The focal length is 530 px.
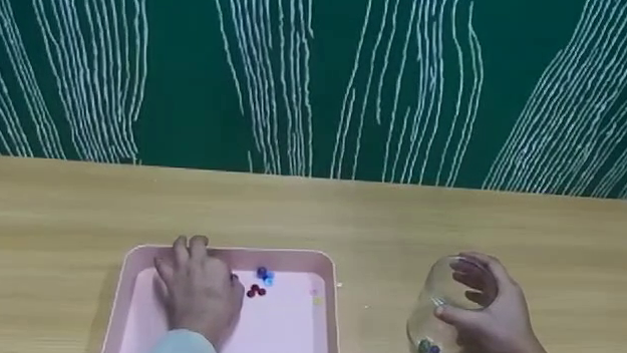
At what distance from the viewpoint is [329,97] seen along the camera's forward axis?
76.9cm

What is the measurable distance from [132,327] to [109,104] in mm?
321

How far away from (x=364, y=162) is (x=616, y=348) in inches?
17.91

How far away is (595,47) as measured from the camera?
2.329 feet

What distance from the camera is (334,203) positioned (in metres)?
0.824

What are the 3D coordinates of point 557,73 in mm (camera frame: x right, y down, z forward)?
(337, -140, 740)

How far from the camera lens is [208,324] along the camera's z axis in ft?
1.908

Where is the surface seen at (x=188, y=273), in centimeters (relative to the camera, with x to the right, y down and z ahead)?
(-14.8, 11.4, 62.2)

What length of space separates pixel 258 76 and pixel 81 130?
11.23 inches

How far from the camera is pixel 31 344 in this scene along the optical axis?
2.073ft

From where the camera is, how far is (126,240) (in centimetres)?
75.0

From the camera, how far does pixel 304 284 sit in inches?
28.02

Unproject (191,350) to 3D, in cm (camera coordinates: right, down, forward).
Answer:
(-12.1, 17.1, 51.1)

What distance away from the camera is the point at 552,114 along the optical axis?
78.8cm

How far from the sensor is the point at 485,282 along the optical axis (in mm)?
617
